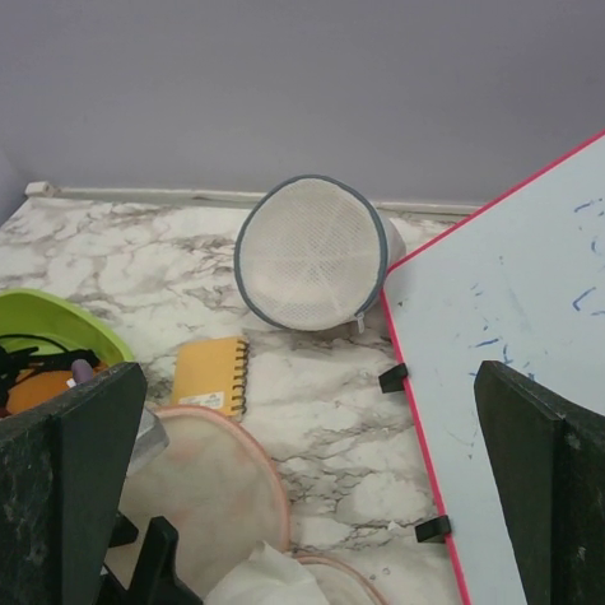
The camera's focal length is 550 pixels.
Approach-axis distance from fingertips to the bra near (265, 573), please.

Roughly 0.031 m.

am i left of the bag near (209, 478)
(Y/N)

N

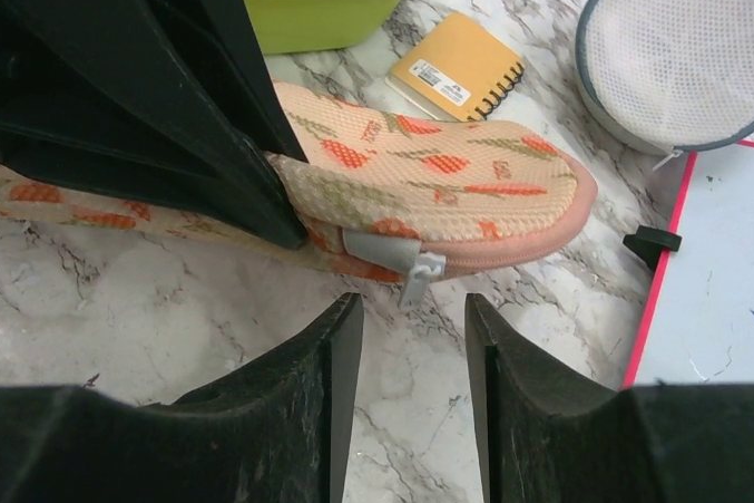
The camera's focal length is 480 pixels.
Approach-axis distance from fingertips to the tan spiral notebook, please.

Roughly 0.276 m.

am i left of the tan spiral notebook
(Y/N)

Y

